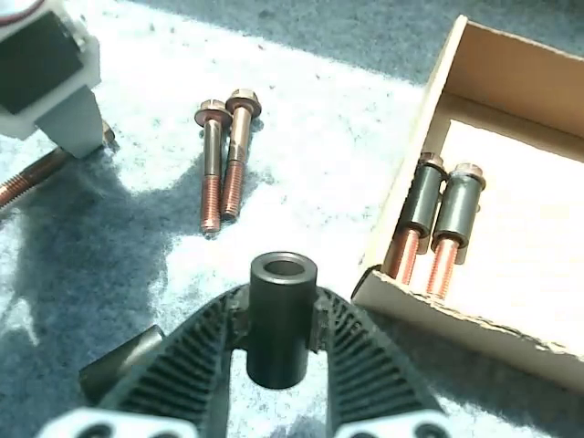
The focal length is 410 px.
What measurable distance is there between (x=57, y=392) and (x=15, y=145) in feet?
0.43

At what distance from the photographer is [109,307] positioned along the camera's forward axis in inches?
7.35

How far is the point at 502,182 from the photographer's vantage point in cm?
23.1

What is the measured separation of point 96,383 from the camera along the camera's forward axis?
15.9cm

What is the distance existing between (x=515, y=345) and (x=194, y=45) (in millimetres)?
242

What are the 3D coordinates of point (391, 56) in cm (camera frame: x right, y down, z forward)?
(5.8, -10.7, 27.1)

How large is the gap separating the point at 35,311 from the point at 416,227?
0.585ft

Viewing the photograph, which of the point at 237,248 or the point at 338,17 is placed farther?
the point at 338,17

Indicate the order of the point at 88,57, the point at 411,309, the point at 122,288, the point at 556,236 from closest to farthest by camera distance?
the point at 88,57
the point at 411,309
the point at 122,288
the point at 556,236

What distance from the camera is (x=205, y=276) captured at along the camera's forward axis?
0.643ft

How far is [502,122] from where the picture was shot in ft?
0.82

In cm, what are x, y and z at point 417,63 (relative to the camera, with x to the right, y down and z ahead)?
(7.5, -10.2, 27.0)

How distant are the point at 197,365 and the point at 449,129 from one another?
0.684 ft

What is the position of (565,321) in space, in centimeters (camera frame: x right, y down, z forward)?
(12.6, 4.9, 19.8)

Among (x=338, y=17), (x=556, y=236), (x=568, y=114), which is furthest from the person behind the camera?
(x=338, y=17)

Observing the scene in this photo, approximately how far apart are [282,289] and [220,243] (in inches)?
4.01

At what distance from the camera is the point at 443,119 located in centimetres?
24.8

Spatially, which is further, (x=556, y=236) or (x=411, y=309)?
(x=556, y=236)

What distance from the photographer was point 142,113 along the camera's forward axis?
23.5 centimetres

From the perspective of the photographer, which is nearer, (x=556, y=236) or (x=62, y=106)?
(x=62, y=106)

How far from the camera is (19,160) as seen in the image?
0.22 metres

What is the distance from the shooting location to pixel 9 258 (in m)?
0.19

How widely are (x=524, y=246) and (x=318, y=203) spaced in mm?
109
